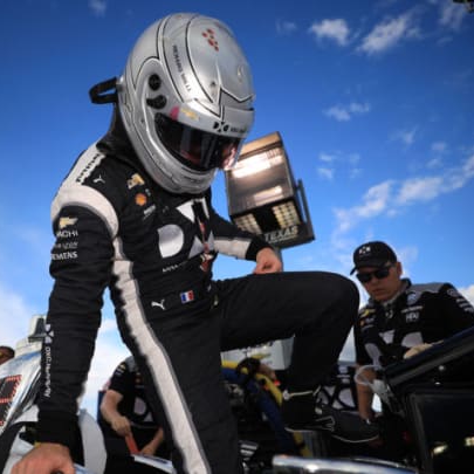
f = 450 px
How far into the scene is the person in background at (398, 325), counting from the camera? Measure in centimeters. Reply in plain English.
The estimated depth of the person in background at (398, 325) from the camera is 155cm.
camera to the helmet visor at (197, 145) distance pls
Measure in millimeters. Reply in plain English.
The helmet visor at (197, 145) has a depth from the camera of 844mm.
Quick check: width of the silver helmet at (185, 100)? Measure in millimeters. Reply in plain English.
Edge to edge, the silver helmet at (185, 100) spans 253mm.
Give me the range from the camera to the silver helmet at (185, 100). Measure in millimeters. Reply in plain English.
The silver helmet at (185, 100) has a depth from the camera of 830mm.
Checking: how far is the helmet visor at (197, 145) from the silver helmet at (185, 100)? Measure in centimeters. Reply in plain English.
Taking depth into account, the helmet visor at (197, 145) and the silver helmet at (185, 100) are 9cm apart.
